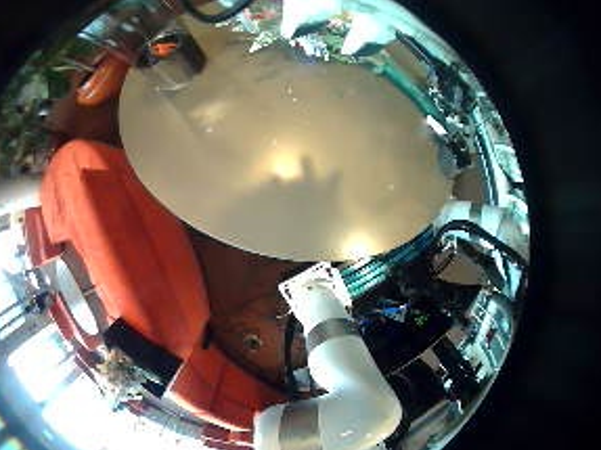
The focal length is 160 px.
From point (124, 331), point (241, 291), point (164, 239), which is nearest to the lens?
point (124, 331)

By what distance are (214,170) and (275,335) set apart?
1375mm

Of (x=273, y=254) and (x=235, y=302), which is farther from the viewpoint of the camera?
(x=235, y=302)

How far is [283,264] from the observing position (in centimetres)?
104.6

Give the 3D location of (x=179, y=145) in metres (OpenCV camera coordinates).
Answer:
(-0.202, -0.153, 0.208)

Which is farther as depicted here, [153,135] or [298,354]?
[298,354]

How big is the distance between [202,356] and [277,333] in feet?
2.15

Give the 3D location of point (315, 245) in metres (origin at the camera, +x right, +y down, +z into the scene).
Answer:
(0.026, 0.035, 0.273)

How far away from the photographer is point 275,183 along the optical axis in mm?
249

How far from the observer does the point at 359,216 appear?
0.28m

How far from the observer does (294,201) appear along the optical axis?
0.845ft

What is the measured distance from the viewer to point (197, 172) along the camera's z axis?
222 mm

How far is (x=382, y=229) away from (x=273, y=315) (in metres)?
1.11

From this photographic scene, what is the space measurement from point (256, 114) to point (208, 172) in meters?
0.13

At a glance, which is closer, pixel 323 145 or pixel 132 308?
pixel 323 145

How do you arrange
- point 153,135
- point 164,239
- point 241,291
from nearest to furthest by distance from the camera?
1. point 153,135
2. point 164,239
3. point 241,291

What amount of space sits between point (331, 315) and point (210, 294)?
3.636 feet

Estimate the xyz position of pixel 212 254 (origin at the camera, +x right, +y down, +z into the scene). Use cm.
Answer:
(-60.0, 20.0, 95.3)

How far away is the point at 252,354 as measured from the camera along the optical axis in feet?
3.76

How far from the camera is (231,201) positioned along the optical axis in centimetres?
23.9

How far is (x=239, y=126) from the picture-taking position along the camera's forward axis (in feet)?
0.74

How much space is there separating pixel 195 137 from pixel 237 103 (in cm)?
9.4

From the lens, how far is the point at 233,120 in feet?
0.73
